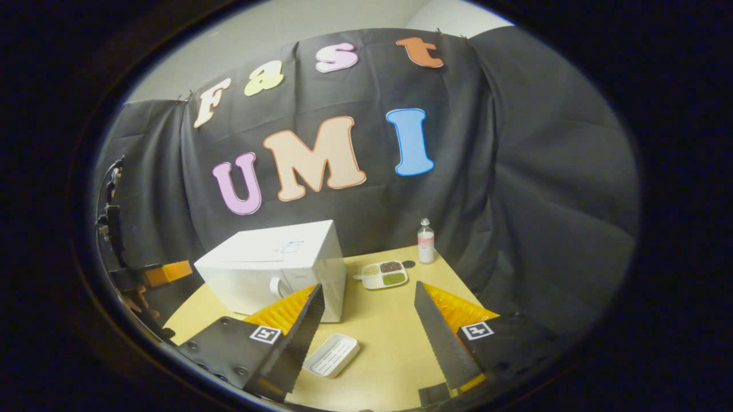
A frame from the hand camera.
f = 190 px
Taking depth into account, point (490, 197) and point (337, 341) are 92.0 cm apart.
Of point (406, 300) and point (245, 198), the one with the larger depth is point (245, 198).
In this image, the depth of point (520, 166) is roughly 55.9 cm.
